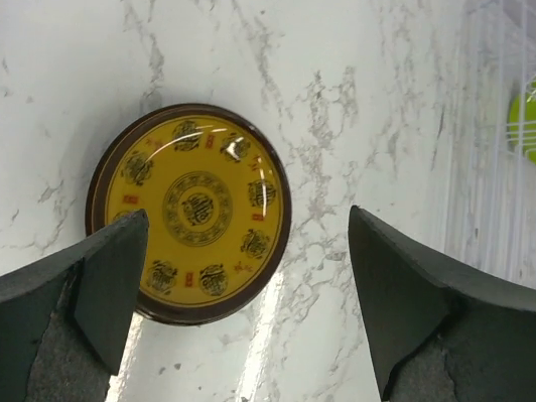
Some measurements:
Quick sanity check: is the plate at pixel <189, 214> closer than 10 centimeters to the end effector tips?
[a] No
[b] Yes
[a] No
